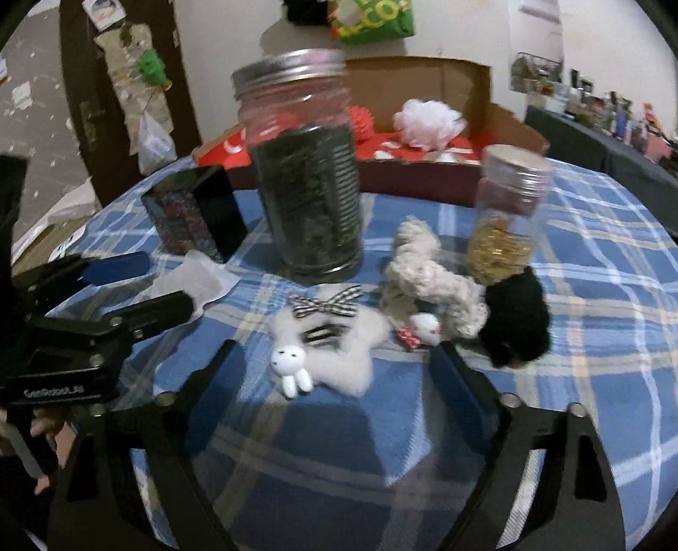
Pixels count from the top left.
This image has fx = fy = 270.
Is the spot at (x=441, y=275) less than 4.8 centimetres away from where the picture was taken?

No

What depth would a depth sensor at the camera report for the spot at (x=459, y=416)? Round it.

8 centimetres

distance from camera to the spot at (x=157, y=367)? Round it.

13 centimetres

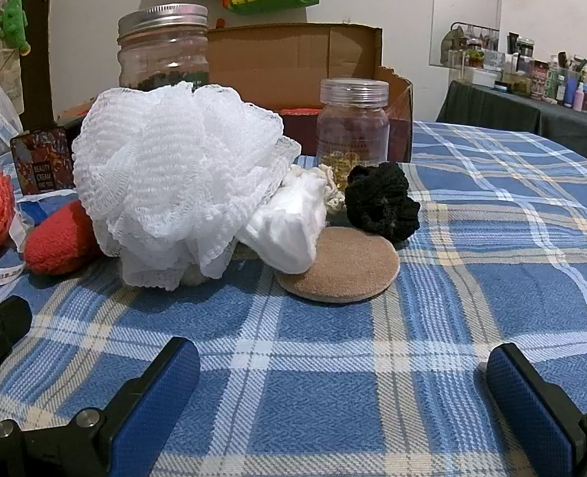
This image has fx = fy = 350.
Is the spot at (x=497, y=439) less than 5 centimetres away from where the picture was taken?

No

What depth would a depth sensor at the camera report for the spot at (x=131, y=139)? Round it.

11 centimetres

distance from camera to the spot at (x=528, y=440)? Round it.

6 centimetres

